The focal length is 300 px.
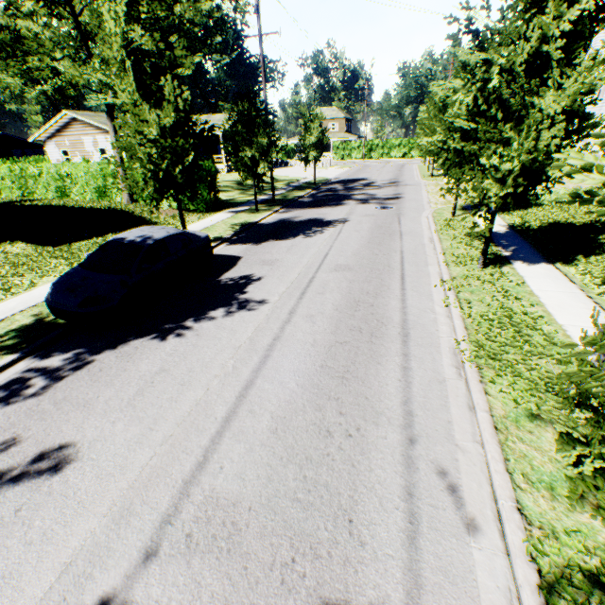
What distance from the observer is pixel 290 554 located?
3.18m

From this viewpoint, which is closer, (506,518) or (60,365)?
(506,518)

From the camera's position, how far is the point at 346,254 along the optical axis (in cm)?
1130

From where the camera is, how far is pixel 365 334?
6.69 metres

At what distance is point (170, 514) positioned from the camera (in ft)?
11.7

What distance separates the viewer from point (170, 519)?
3.52 meters

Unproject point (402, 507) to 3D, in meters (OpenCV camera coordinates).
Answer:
(1.17, 2.40, 3.54)

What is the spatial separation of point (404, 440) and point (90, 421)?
192 inches

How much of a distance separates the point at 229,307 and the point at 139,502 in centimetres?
490

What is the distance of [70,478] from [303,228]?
12.9 metres

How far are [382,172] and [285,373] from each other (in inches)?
1462

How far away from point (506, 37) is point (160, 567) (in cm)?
1075

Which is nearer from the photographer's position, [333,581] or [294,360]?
[333,581]

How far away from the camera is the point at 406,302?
312 inches

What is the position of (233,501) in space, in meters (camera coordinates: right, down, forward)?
(-0.83, 2.42, 3.67)

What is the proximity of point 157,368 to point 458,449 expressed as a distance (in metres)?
5.37

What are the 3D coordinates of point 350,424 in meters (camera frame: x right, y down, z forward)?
(0.72, 1.86, 4.59)

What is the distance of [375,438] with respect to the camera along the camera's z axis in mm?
4367

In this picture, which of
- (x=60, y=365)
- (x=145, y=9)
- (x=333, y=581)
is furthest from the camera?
(x=145, y=9)

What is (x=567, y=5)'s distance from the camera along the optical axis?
20.5ft

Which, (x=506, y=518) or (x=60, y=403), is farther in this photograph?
(x=60, y=403)

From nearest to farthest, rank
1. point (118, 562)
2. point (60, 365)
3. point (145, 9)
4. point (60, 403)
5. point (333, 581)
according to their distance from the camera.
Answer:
point (333, 581)
point (118, 562)
point (60, 403)
point (60, 365)
point (145, 9)

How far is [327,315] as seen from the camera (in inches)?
294
